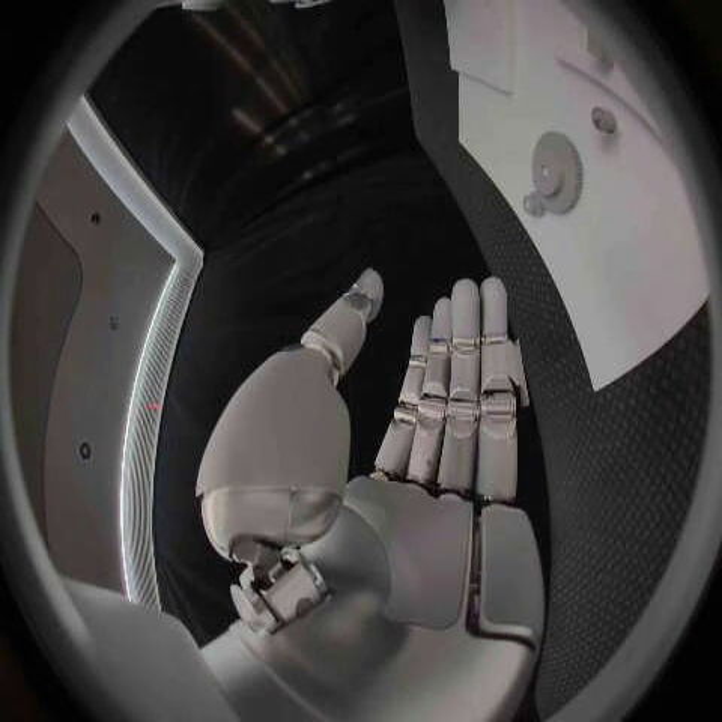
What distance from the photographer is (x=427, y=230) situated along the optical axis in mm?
789

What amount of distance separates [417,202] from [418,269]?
36.0 centimetres

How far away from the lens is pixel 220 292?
103.7 cm

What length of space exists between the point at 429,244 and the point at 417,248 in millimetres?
54

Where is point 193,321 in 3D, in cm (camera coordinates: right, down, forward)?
(-108.9, -21.3, 104.6)

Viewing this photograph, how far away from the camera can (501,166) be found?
0.17 m

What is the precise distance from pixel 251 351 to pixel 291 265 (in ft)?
1.23

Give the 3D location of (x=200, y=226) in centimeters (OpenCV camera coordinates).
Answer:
(-128.4, -86.2, 119.0)

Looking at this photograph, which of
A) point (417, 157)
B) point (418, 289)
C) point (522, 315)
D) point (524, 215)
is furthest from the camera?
point (417, 157)

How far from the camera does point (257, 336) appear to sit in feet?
2.72

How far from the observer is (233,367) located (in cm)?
81.3

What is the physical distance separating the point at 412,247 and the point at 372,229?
211mm

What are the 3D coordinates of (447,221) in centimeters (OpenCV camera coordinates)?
(37.0, -49.5, 78.2)

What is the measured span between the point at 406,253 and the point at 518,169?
0.66 meters

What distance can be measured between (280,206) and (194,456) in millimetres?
1277

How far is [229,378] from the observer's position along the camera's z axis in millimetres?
803

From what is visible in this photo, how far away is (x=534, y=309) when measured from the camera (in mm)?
197

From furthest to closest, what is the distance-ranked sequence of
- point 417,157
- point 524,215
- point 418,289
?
1. point 417,157
2. point 418,289
3. point 524,215

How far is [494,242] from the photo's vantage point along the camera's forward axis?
0.868ft

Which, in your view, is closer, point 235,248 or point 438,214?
point 438,214

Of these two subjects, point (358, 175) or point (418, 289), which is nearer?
point (418, 289)

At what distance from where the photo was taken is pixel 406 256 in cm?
77.1
